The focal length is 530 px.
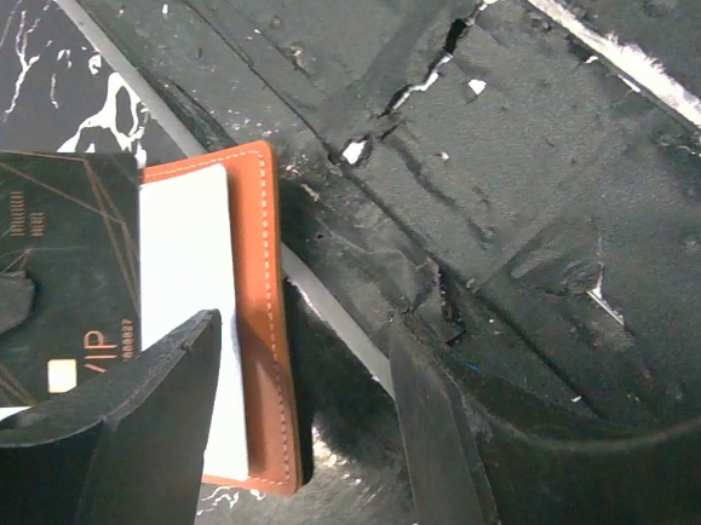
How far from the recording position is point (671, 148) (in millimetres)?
123

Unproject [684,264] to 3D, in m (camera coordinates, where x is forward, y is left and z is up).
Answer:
(0.122, -0.075, 0.000)

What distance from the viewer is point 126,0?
0.189 m

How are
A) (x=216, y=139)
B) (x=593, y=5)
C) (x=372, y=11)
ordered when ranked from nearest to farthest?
(x=593, y=5)
(x=372, y=11)
(x=216, y=139)

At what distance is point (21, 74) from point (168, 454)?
0.187 metres

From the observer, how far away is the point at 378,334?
0.504 ft

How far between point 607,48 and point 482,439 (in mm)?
100

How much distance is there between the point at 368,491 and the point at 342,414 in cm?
2.2

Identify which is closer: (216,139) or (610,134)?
(610,134)

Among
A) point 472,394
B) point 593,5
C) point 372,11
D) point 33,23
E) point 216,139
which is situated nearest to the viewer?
point 472,394

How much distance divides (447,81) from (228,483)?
5.20 inches

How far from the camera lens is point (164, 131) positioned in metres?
0.175

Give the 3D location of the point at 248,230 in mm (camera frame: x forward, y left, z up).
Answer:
(152, 30, 9)

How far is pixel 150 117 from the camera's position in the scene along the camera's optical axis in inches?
6.99

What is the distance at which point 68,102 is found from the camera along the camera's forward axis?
19.3cm

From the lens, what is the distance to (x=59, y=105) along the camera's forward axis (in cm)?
19.5

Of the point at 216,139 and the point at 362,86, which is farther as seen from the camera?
the point at 216,139

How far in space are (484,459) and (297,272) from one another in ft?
0.320

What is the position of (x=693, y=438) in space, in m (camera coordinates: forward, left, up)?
(0.039, -0.024, -0.012)

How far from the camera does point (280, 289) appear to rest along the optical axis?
5.90 inches

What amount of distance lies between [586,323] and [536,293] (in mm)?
13

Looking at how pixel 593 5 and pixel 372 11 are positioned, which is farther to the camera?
pixel 372 11

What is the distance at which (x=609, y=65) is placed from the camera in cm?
12.7
